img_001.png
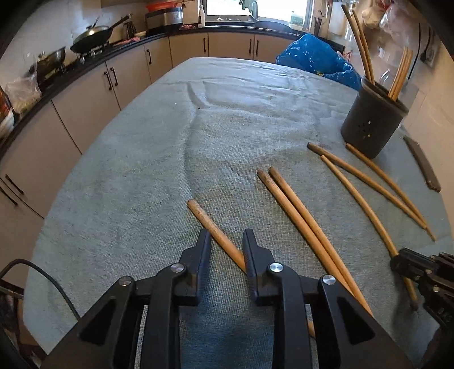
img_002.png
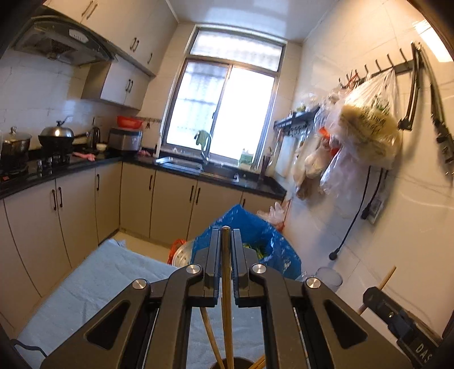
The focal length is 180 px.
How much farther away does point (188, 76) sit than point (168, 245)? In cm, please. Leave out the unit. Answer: 22.9
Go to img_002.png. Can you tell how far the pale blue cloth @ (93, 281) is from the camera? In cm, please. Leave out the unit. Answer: 28.8
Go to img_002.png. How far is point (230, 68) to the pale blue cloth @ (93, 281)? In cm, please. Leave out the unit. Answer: 216.7
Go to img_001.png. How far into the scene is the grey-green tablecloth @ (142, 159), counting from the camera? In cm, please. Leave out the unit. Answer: 17.1
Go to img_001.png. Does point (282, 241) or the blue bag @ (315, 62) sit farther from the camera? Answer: blue bag @ (315, 62)
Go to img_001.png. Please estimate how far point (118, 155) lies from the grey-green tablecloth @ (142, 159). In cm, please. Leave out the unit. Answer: 3.7
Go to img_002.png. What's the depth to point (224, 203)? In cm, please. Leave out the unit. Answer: 138.9
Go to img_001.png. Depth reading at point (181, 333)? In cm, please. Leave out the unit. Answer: 8.5
